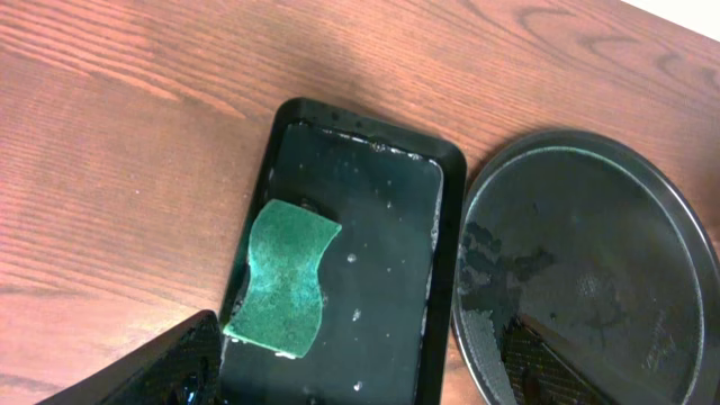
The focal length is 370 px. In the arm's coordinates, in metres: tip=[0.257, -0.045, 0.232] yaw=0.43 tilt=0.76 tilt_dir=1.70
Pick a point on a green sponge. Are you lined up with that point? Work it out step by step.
Green sponge: pixel (276, 321)
Going straight down, the gripper lands at: (287, 311)
Gap right in the image ≈ -0.009 m
Gap up in the image ≈ -0.007 m
Image right, in the arm's axes = (cos(yaw), sin(yaw)) = (cos(0.43), sin(0.43)) = (0.909, 0.417)
Image up, in the arm's axes = (-sin(yaw), cos(yaw)) = (-0.417, 0.909)
Move = gap right × image right + gap up × image up = -0.009 × (0.909, 0.417) + (-0.007) × (-0.417, 0.909) = (-0.005, -0.010) m
New position = tip + move = (0.257, -0.045) + (-0.005, -0.010) = (0.252, -0.055) m
Distance to move = √((-0.005)² + (-0.010)²) = 0.011 m
Lined up (within 0.02 m)? 0.011 < 0.02, so yes
